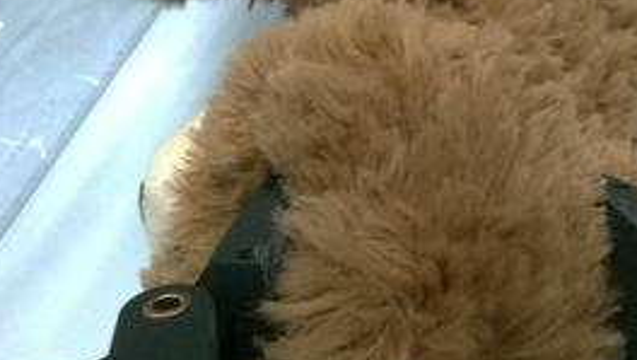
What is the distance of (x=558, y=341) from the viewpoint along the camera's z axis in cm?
7.5

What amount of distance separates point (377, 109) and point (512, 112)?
2.4cm

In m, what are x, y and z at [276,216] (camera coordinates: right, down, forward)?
(-0.007, 0.006, 0.089)

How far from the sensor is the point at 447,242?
79 mm

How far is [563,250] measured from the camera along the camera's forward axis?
3.11 inches

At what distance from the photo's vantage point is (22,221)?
0.246 meters

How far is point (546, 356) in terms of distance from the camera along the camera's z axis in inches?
2.93

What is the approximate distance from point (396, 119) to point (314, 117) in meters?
0.014

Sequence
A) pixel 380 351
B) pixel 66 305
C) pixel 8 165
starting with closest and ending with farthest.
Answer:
pixel 380 351, pixel 66 305, pixel 8 165

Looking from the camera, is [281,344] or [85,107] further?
[85,107]

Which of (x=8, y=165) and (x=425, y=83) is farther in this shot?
(x=8, y=165)

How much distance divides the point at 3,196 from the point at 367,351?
0.233 m

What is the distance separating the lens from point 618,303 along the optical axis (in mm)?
77

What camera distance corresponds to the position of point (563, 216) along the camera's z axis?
82 mm

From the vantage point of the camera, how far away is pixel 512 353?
75mm

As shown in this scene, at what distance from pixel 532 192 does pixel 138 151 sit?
0.680ft

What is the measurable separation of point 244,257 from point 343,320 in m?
0.018

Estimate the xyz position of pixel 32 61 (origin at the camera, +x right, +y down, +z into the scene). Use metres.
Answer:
(-0.151, -0.064, 0.303)

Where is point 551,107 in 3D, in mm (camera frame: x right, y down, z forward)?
(44, -14, 93)

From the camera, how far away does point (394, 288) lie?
0.076m

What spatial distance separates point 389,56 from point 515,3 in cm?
4.2

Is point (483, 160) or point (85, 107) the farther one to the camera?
point (85, 107)

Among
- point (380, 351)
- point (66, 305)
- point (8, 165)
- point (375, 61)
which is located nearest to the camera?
point (380, 351)
